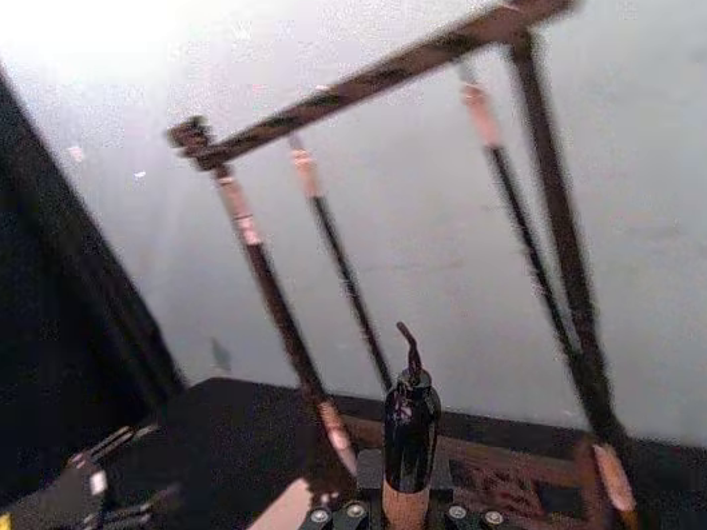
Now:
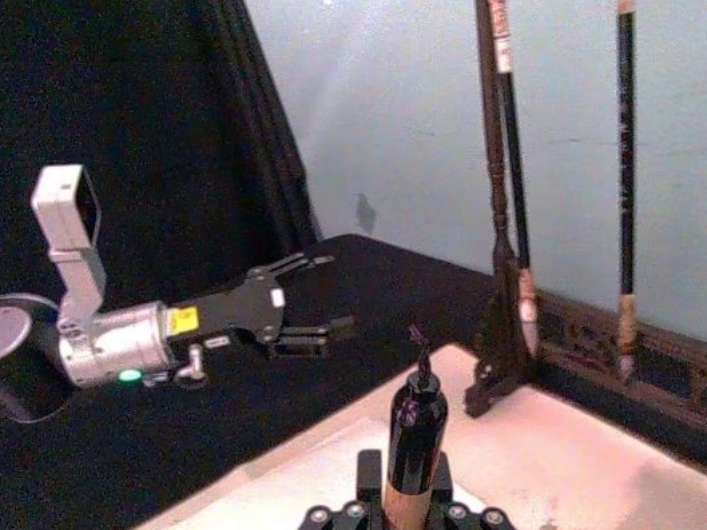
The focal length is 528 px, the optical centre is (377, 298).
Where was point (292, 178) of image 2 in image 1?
[145, 334]
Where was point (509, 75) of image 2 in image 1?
[260, 246]
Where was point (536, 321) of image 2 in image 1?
[349, 446]
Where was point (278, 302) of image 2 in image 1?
[98, 487]
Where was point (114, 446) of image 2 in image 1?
out of view
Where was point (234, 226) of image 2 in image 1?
[89, 394]
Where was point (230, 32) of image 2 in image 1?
[57, 209]
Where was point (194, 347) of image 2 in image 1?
out of view
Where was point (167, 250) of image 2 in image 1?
[13, 436]
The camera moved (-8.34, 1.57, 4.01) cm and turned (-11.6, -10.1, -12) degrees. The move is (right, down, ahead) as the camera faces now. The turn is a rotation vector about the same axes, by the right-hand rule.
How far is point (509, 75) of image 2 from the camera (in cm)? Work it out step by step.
Match in image 1: (260, 246)
Lens distortion: small
Without the rotation = (260, 246) rotated by (11.6, 10.1, 12) degrees = (376, 123)
Shift in x = 376 - 509 = -133 px
Pixels from centre = 376 - 377 = -1 px
Depth = (focal length * move right - pixels from centre * move ahead) / shift = (528 * (-8.34) - (-1) * 4.01) / (-133) = (-4403.52 - (-4.01)) / (-133) = -4399.51 / (-133) = 33.1 cm
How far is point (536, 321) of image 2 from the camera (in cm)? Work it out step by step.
Match in image 1: (349, 446)
Lens distortion: small
Without the rotation = (349, 446) rotated by (11.6, 10.1, 12) degrees = (423, 337)
Shift in x = 423 - 536 = -113 px
Pixels from centre = 423 - 377 = 46 px
Depth = (focal length * move right - pixels from centre * move ahead) / shift = (528 * (-8.34) - 46 * 4.01) / (-113) = (-4403.52 - 184.46) / (-113) = -4587.98 / (-113) = 40.6 cm
